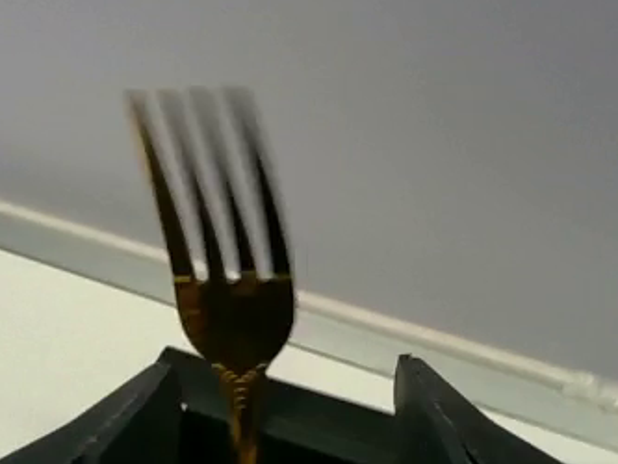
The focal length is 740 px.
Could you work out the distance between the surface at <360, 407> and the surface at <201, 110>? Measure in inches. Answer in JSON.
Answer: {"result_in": 7.0}
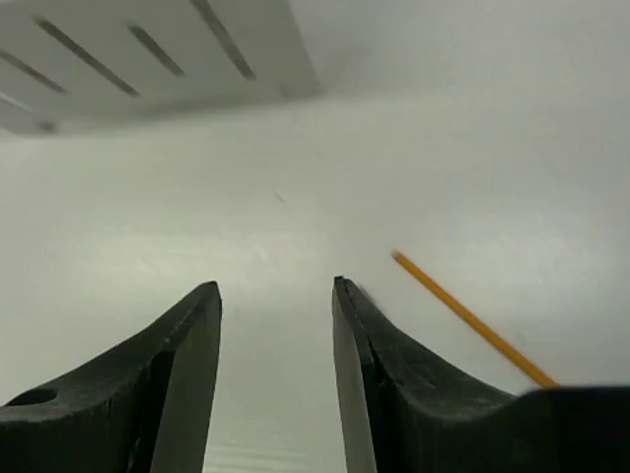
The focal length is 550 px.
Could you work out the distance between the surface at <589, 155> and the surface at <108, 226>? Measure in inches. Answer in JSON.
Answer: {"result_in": 10.1}
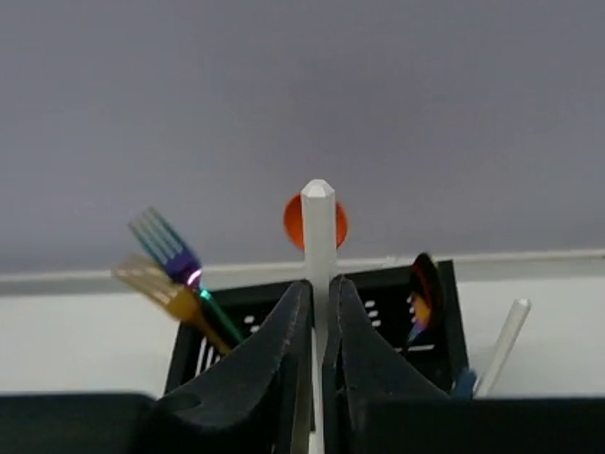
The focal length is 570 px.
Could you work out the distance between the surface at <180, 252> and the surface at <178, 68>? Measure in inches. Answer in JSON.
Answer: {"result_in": 5.7}
